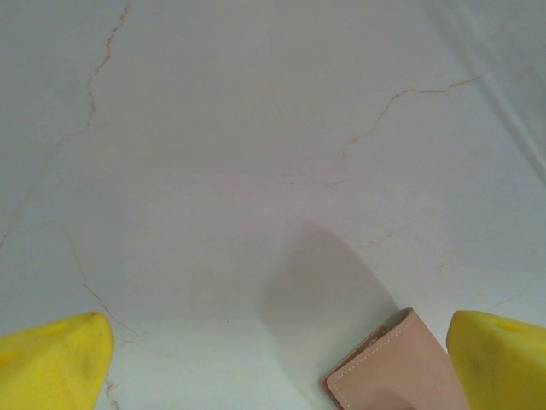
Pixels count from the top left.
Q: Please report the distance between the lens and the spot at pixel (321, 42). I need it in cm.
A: Close to 25.0 centimetres.
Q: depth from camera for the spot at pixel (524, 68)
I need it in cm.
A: About 25.9 centimetres from the camera.
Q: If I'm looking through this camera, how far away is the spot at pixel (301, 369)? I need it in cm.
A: That's 21.9 centimetres.
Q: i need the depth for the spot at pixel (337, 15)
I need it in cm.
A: Looks like 25.4 centimetres.
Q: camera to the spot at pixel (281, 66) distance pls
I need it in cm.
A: It's roughly 24.6 centimetres from the lens.
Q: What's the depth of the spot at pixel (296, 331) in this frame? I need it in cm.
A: 22.2 centimetres from the camera.
